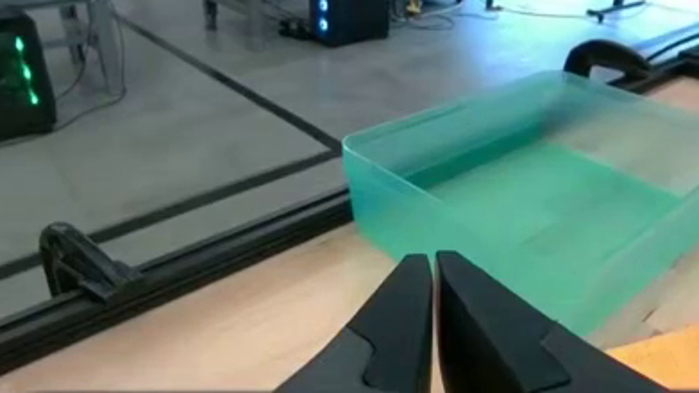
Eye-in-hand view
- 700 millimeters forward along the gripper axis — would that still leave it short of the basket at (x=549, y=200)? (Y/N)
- N
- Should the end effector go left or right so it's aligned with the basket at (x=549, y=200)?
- right
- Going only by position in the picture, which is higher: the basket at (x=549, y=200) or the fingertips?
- the basket at (x=549, y=200)
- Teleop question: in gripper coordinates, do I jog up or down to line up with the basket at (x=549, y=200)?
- down
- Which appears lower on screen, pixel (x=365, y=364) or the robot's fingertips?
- pixel (x=365, y=364)
